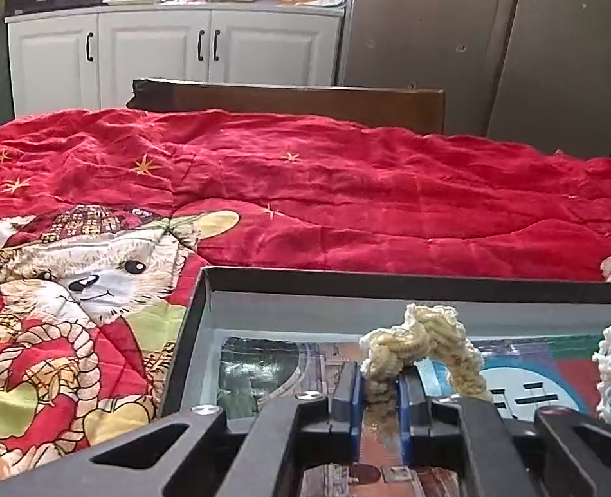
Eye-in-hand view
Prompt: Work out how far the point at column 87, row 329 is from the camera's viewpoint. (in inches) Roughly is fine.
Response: Close to 10 in.

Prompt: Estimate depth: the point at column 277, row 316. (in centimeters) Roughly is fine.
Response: I'd say 24 cm.

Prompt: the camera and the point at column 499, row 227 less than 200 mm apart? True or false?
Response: false

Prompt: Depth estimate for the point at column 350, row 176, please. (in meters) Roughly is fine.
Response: The depth is 0.41 m.

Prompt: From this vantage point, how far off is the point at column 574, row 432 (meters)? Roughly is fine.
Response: Estimated at 0.08 m.

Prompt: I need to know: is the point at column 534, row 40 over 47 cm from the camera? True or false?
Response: true

